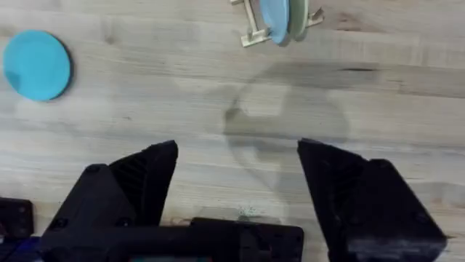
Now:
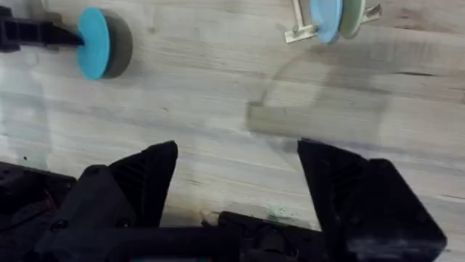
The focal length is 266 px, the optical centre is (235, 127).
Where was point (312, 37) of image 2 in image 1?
[266, 40]
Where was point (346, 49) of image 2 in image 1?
[298, 51]
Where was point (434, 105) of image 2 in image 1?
[377, 96]
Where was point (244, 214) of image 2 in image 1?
[216, 218]
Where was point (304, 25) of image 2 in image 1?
[257, 29]
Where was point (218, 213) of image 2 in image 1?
[189, 220]
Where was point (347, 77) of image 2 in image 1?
[301, 76]
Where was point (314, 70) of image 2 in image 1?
[271, 71]
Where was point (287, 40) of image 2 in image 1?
[243, 44]
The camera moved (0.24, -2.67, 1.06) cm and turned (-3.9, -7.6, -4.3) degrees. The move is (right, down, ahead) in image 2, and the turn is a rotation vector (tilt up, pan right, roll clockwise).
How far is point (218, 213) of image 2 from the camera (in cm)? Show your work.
Match in image 1: (189, 220)
Lens distortion: small
Corrected for the turn = (189, 220) rotated by (3.9, 7.6, 4.3) degrees = (219, 197)
Disparity in y = 197 - 213 = -16 px
Pixels from centre = 197 - 127 = 70 px
Depth = (focal length × move down - pixels from centre × move ahead) / disparity = (266 × (-2.67) - 70 × 1.06) / (-16) = (-710.22 - 74.2) / (-16) = -784.42 / (-16) = 49.0 cm
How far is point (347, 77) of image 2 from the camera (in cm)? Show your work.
Match in image 1: (301, 76)
Lens distortion: small
Corrected for the turn = (301, 76) rotated by (3.9, 7.6, 4.3) degrees = (346, 61)
Disparity in y = 61 - 77 = -16 px
Pixels from centre = 61 - 127 = -66 px
Depth = (focal length × move down - pixels from centre × move ahead) / disparity = (266 × (-2.67) - (-66) × 1.06) / (-16) = (-710.22 - (-69.96)) / (-16) = -640.26 / (-16) = 40.0 cm
